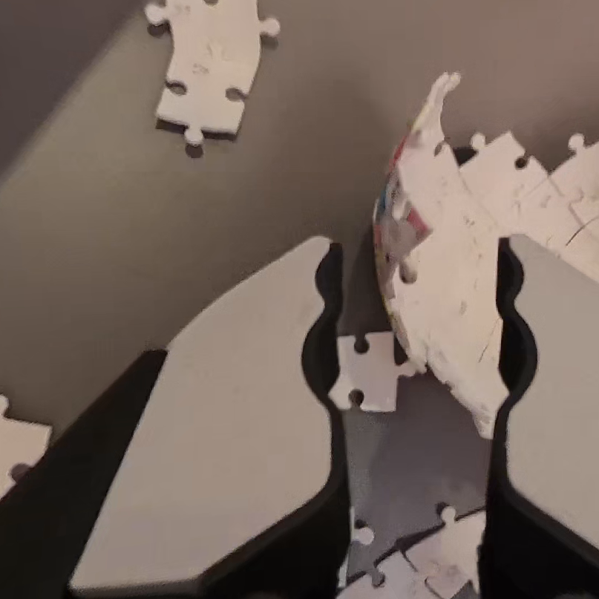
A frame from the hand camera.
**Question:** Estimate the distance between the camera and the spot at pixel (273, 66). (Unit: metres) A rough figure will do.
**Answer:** 0.22m

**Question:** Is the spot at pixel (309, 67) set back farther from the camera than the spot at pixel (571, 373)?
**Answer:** yep

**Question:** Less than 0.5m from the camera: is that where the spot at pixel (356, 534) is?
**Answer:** yep

